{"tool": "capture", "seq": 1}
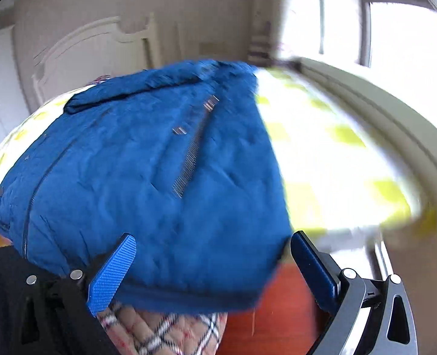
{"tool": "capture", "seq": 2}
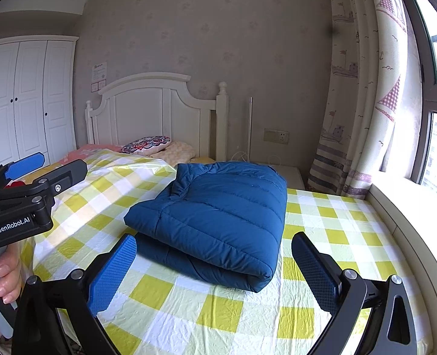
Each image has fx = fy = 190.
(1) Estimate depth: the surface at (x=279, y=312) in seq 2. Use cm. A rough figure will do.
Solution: 22
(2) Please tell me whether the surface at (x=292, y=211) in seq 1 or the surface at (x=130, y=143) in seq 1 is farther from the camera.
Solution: surface at (x=130, y=143) in seq 1
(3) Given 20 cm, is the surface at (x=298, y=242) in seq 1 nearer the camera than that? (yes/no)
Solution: Yes.
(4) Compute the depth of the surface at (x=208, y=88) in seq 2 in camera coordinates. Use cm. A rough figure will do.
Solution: 122
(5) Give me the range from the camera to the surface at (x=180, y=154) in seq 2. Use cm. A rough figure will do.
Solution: 120
